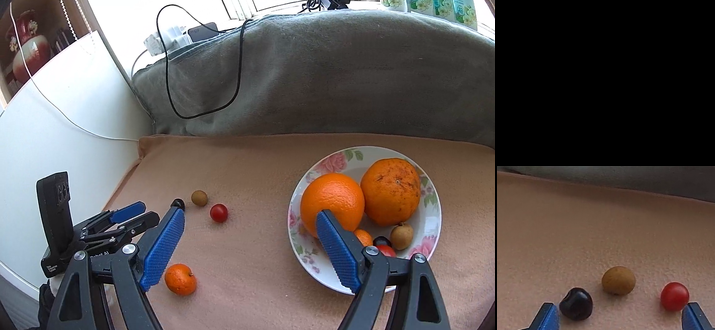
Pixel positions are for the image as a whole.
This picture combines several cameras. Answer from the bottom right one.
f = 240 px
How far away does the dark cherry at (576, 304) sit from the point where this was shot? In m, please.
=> Close to 0.171m.
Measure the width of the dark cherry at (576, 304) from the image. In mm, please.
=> Close to 24mm.
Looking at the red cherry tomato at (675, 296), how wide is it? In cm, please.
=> It's about 2.6cm across.
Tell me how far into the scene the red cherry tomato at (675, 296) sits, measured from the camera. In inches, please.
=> 7.8in, roughly.
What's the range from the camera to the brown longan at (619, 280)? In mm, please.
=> Close to 195mm.
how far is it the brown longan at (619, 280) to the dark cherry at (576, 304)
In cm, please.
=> I get 4.2cm.
